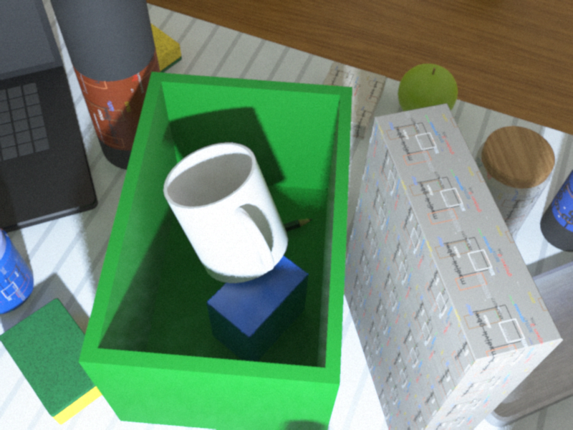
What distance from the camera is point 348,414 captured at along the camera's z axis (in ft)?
2.203

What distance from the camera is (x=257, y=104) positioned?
27.08 inches

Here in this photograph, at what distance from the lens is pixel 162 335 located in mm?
708

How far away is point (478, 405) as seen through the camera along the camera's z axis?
20.27 inches

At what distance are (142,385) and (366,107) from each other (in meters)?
0.452

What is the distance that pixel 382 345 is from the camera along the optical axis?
0.618 meters

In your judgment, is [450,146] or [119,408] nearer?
[450,146]

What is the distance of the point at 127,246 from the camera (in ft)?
1.943

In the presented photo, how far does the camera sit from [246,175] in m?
0.655

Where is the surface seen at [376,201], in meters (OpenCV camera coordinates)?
(0.072, -0.011, 0.545)

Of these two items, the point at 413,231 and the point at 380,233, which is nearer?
the point at 413,231

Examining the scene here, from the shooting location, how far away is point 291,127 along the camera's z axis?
71.4 cm

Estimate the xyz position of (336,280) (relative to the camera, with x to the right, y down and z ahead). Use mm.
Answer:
(41, 54, 559)

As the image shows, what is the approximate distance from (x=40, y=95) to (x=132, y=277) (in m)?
0.367

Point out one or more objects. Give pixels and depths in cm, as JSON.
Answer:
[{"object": "sponge", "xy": [52, 360], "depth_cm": 65.8}, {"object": "mug", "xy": [228, 214], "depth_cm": 58.7}]

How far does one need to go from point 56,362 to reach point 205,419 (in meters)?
0.157

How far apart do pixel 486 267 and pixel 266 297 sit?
0.833 ft

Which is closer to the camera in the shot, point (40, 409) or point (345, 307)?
point (40, 409)
